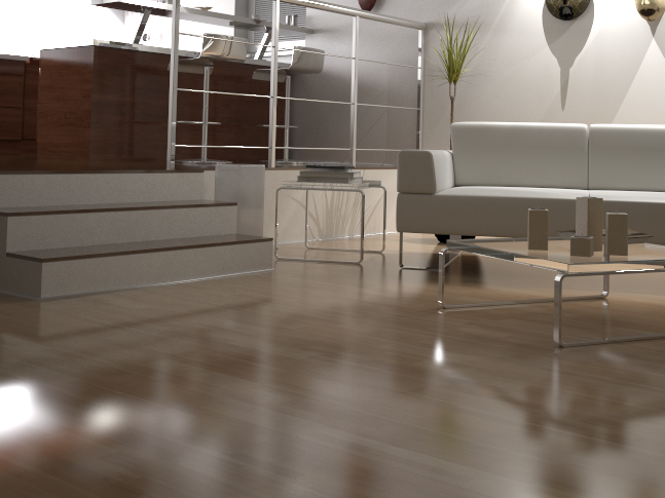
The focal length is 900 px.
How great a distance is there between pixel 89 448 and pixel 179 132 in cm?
474

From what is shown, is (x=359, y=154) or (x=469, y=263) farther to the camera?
(x=359, y=154)

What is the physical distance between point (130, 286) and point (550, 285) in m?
1.79

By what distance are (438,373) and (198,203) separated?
2.11m

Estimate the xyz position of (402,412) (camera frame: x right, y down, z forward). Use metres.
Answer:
(0.16, 0.36, 2.09)

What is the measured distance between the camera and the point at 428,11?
6.32 metres

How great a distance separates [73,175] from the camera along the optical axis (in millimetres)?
3995

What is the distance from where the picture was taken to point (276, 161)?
6453 millimetres

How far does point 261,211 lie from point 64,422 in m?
2.90

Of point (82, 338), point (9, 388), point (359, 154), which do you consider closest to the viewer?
point (9, 388)

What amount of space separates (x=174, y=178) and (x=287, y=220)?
1.14 m

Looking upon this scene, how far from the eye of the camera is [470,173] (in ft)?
15.7

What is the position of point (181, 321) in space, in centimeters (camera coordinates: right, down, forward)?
(-49, 23, 304)

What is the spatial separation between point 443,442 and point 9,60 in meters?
6.25

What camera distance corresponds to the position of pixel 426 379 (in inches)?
93.5

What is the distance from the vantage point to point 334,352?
2.65 meters

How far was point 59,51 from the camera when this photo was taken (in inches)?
236

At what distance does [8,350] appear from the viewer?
2596 mm

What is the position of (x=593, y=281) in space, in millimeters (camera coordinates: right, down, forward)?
(1187, 146, 4143)

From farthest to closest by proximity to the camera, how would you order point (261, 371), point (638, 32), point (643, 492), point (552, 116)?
point (552, 116)
point (638, 32)
point (261, 371)
point (643, 492)

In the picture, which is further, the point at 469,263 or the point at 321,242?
the point at 321,242

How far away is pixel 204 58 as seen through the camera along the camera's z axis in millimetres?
5736
